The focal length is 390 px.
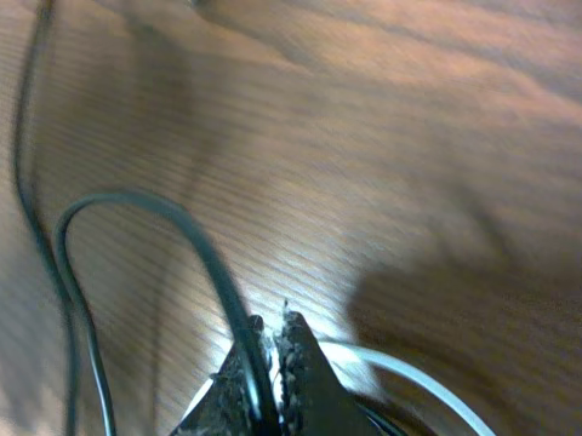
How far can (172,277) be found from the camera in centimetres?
15.0

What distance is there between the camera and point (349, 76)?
136 millimetres

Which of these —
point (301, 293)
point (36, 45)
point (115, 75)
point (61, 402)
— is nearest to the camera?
point (301, 293)

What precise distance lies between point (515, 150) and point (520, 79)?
0.021 metres

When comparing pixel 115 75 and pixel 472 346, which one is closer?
pixel 472 346

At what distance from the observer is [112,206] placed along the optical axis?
0.170m

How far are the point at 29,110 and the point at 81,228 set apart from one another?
0.088 meters

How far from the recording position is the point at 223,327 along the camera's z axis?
0.137 m

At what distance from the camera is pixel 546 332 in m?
0.102

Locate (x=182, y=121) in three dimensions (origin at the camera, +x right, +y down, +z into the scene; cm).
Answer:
(-4.6, -4.1, 16.3)

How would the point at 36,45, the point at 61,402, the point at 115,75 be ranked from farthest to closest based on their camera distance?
1. the point at 36,45
2. the point at 115,75
3. the point at 61,402

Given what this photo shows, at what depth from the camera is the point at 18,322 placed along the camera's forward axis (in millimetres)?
180

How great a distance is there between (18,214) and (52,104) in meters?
0.061

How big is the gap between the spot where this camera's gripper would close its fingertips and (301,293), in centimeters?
3.6

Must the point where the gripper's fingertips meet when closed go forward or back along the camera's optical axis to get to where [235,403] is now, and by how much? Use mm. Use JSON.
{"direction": "back", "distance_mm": 35}

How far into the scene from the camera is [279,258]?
0.439 feet

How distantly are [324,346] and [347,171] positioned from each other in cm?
5.6

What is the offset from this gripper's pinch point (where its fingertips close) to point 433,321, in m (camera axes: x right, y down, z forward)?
(0.046, -0.006, 0.018)

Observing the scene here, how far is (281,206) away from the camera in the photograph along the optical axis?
137mm

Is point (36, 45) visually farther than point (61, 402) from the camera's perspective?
Yes

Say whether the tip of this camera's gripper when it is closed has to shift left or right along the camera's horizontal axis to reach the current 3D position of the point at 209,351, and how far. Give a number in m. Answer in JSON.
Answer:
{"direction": "left", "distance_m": 0.023}

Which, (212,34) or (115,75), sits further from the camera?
(115,75)

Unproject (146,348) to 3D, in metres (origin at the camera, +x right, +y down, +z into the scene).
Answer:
(-0.056, 0.050, 0.149)

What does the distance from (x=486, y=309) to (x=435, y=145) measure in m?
0.049

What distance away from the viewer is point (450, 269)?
11.3cm

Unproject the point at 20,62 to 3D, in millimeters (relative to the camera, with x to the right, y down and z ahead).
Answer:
(-162, -93, 223)

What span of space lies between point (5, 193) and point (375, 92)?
0.656ft
